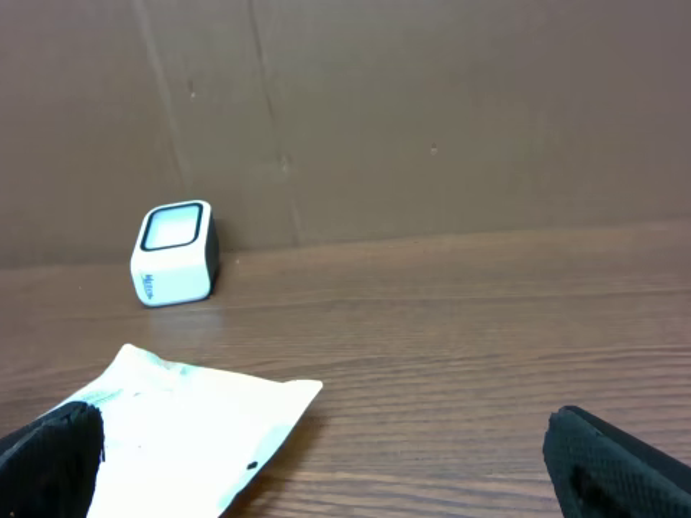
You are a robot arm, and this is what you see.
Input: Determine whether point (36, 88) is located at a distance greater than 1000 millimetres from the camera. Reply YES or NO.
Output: NO
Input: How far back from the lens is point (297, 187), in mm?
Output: The distance from the camera to point (297, 187) is 621 millimetres.
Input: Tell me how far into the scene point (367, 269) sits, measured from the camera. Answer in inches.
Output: The range from the camera to point (367, 269) is 22.0 inches.
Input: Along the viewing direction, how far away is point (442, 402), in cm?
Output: Point (442, 402) is at a depth of 34.8 centimetres.
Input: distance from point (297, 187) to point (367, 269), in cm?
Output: Point (297, 187) and point (367, 269) sit about 15.4 centimetres from each other.
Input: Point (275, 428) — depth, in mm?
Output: Point (275, 428) is at a depth of 303 millimetres.
